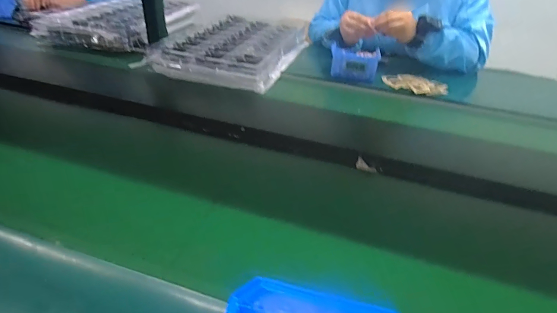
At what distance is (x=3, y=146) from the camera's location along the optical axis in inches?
20.41

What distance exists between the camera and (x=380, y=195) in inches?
22.29

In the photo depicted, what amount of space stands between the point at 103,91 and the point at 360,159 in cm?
80.7

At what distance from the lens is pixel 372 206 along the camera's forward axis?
568 millimetres

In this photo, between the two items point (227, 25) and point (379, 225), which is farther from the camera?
point (227, 25)

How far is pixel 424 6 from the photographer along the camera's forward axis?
1.011 metres

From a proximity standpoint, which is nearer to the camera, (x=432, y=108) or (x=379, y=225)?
(x=379, y=225)

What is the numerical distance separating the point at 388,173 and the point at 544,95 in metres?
0.651

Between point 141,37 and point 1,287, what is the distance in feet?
2.630

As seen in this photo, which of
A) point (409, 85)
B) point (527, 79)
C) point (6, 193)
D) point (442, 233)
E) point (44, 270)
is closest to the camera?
point (44, 270)

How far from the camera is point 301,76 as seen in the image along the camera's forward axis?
90.6 centimetres

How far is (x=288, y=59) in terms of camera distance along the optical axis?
0.942 meters

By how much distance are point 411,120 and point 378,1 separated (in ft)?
1.758

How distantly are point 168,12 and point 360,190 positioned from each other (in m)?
0.913

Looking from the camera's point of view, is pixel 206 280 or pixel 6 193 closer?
pixel 206 280

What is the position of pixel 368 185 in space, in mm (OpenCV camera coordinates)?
(153, 49, 572)

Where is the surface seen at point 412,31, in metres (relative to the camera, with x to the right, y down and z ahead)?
(0.352, -0.328, 0.883)

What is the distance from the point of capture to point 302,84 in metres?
0.861

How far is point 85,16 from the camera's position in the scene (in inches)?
39.64

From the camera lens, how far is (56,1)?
4.276ft

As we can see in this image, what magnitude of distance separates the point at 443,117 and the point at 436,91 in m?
0.117

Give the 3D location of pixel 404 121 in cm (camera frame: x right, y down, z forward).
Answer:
(27.8, -7.7, 74.2)

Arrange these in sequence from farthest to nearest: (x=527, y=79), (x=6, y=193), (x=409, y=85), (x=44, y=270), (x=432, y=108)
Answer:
1. (x=527, y=79)
2. (x=409, y=85)
3. (x=432, y=108)
4. (x=6, y=193)
5. (x=44, y=270)
